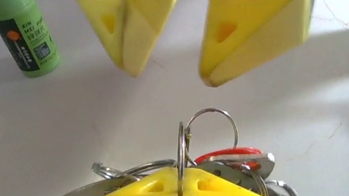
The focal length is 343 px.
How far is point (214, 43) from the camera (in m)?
0.09
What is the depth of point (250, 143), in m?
0.29
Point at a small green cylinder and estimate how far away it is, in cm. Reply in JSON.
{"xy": [24, 27], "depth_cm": 36.7}
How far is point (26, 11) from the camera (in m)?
0.36
